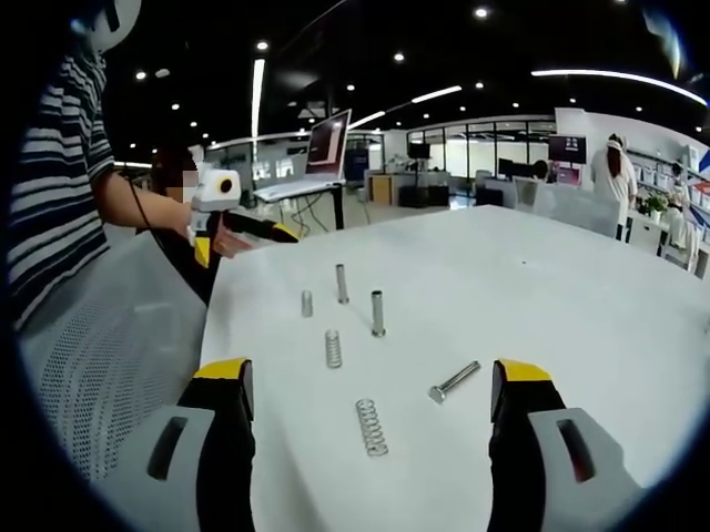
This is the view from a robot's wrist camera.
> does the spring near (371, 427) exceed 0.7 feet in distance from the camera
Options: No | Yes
No
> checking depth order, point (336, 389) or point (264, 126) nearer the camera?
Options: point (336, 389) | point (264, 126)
point (336, 389)
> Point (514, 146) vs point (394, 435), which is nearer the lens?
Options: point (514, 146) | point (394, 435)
point (394, 435)
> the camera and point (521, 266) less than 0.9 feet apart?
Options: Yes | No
No
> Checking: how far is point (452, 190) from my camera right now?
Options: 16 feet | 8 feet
16 feet
